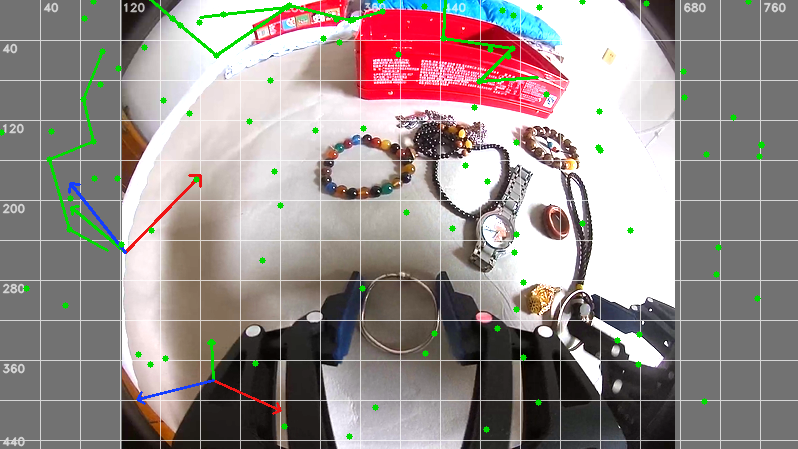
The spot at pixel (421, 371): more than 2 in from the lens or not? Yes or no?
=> Yes
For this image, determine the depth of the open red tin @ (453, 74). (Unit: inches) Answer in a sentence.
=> Looking through the camera, the open red tin @ (453, 74) is about 6.4 in away.
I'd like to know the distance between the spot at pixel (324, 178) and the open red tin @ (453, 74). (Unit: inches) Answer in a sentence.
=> The spot at pixel (324, 178) and the open red tin @ (453, 74) sit about 6.2 in from each other.
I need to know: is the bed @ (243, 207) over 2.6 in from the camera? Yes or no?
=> Yes
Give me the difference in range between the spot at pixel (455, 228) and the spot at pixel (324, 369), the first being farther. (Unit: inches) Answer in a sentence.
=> Seen from the camera, the spot at pixel (455, 228) lies further off than the spot at pixel (324, 369) by about 1.5 in.
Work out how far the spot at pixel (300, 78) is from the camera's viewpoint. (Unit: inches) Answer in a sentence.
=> The spot at pixel (300, 78) is at a depth of 8.3 in.
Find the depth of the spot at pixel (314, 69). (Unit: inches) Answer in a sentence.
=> The distance from the camera to the spot at pixel (314, 69) is 8.7 in.
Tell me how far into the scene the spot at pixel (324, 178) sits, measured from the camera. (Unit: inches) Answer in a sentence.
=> The camera is separated from the spot at pixel (324, 178) by 5.6 in.
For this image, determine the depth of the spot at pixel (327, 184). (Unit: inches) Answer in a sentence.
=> The camera sees the spot at pixel (327, 184) at a depth of 5.5 in.
